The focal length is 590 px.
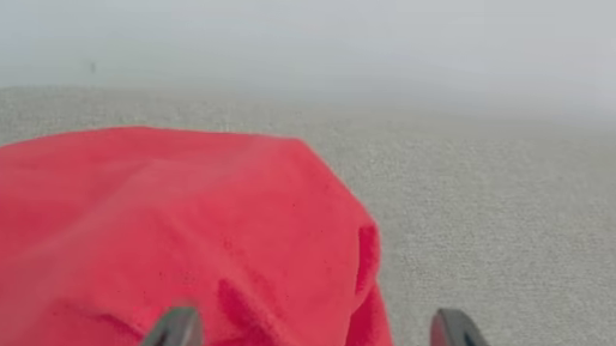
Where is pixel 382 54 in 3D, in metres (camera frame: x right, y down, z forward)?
(0.061, -0.097, 0.511)

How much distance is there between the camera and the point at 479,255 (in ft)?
1.112

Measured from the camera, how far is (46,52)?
0.479 meters

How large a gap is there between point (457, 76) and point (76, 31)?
31.1cm

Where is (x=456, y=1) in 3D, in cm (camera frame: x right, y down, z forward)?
(11.3, -13.0, 47.8)

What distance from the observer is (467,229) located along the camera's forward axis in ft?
1.158

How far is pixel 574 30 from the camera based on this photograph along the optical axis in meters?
0.507

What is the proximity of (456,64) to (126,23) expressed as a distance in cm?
26.8

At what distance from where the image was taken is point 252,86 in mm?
523

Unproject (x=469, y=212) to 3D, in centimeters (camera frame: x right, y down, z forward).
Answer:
(9.9, 2.4, 36.5)

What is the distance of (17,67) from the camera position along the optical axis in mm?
486

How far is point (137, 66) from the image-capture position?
0.498 meters

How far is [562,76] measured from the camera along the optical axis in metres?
0.540

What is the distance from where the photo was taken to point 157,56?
493mm
